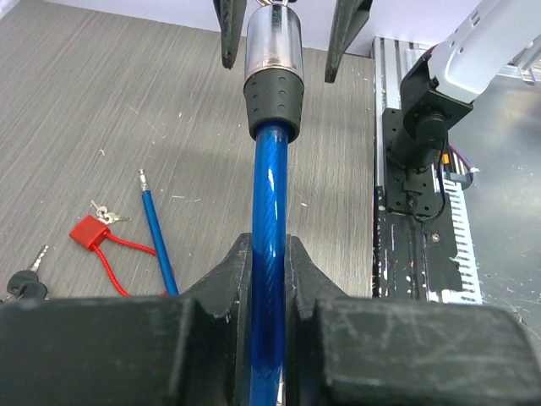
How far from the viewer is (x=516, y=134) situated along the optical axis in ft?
1.82

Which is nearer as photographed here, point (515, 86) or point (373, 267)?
point (373, 267)

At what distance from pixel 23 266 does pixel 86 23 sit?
48.8 centimetres

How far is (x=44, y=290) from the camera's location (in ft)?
1.18

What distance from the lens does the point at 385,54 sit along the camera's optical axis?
64.5 centimetres

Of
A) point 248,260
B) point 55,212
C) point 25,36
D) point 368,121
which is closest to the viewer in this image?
point 248,260

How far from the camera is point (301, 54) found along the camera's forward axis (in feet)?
0.45

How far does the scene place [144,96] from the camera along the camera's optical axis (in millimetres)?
537

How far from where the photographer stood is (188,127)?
511 mm

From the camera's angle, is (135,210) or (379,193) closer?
(135,210)

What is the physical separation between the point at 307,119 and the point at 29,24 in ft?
1.80

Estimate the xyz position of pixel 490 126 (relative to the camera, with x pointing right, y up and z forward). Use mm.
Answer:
(377, 134, 562)

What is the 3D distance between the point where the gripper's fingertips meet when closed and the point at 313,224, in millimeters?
297

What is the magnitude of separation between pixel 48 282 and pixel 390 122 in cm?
52.5

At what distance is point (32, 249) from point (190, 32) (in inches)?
18.54

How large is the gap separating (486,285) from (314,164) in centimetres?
27.3

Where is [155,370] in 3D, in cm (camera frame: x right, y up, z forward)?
(-1.2, -1.7, 3.3)

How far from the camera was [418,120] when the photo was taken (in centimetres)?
39.7

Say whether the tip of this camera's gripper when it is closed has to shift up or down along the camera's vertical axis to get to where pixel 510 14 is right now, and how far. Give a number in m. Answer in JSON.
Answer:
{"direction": "up", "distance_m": 0.189}

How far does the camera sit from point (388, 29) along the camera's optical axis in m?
0.66

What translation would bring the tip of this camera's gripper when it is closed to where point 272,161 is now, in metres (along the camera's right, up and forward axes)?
(0.003, 0.032, -0.029)

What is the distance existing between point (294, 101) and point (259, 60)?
22 millimetres

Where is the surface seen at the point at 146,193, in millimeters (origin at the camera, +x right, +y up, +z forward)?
(-163, 15, 434)

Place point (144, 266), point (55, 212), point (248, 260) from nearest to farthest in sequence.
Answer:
point (248, 260) < point (144, 266) < point (55, 212)

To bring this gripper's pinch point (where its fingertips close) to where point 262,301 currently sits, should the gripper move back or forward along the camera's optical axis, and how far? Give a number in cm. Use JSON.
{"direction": "back", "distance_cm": 3.9}

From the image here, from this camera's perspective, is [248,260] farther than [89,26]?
No

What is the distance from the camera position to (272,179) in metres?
0.12
